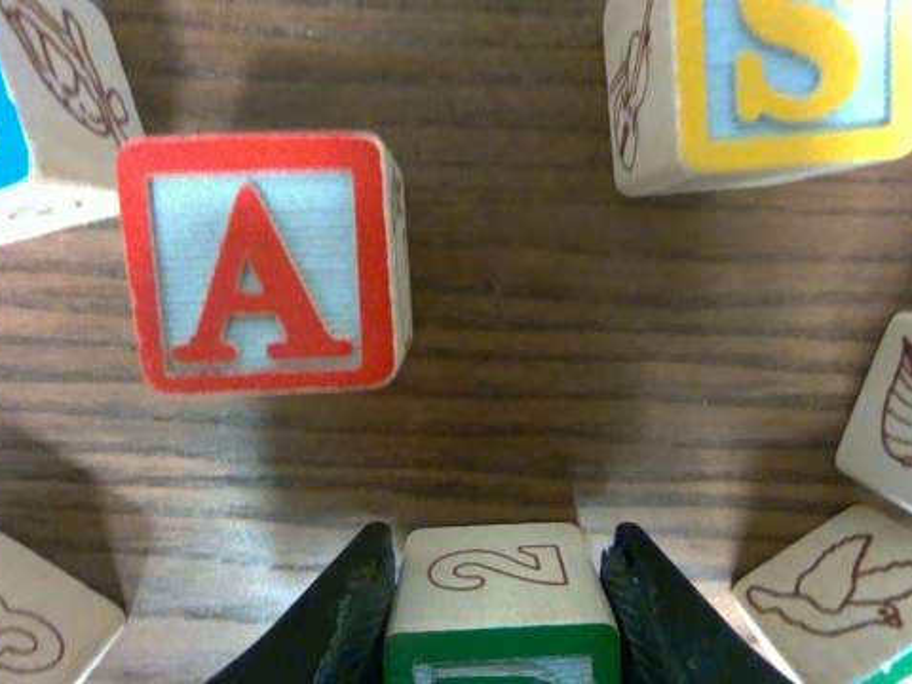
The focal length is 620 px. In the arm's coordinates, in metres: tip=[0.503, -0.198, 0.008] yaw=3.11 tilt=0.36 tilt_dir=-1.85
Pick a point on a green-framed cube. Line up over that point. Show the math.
Green-framed cube: pixel (498, 589)
Where the gripper would land: (486, 560)
Error right in the image: about 0.001 m
Error up in the image: about 0.003 m
Image right, in the arm's axes = (cos(yaw), sin(yaw)) = (cos(3.11), sin(3.11)) = (-1.000, 0.032)
Image up, in the arm's axes = (-sin(yaw), cos(yaw)) = (-0.032, -1.000)
Move = error right * image right + error up * image up = 0.001 * (-1.000, 0.032) + 0.003 * (-0.032, -1.000) = (-0.001, -0.003) m
Goal = tip + move = (0.503, -0.198) + (-0.001, -0.003) = (0.502, -0.201) m
Distance to move = sqrt((-0.001)^2 + (-0.003)^2) = 0.003 m
Lined up before the move (within 0.02 m)? 0.003 < 0.02, so yes
